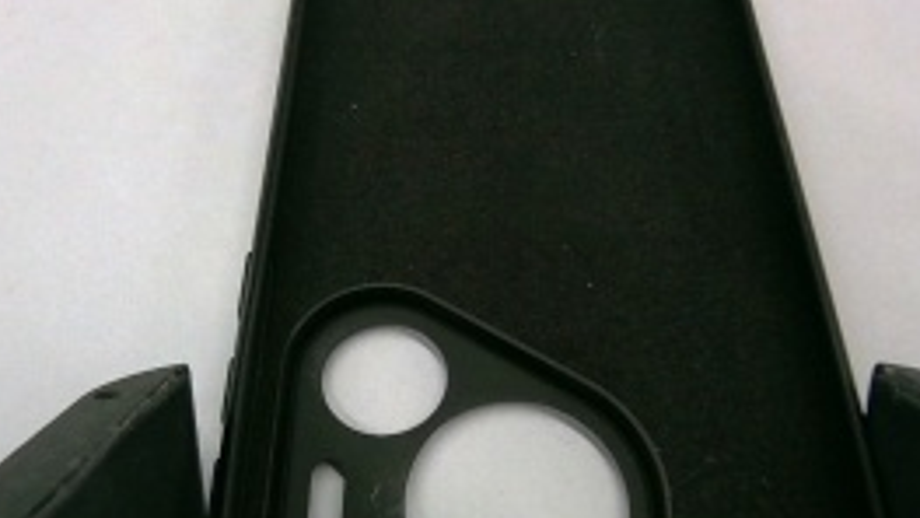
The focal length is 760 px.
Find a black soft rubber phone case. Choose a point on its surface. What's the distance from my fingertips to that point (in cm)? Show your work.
Where the fingertips would meet: pixel (519, 397), depth ≈ 11.2 cm
Black soft rubber phone case: pixel (536, 204), depth ≈ 12.0 cm
Ahead = object depth - fingertip depth = 12.0 - 11.2 = 0.8 cm
Right of the fingertips ≈ 0.3 cm
Down from the fingertips ≈ -3.0 cm
Total distance = √(ahead² + right² + down²) = √(0.8² + 0.3² + (-3.0)²) = 3.1 cm
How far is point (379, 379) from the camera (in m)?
0.107
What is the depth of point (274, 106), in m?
0.128
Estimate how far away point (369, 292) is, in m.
0.112
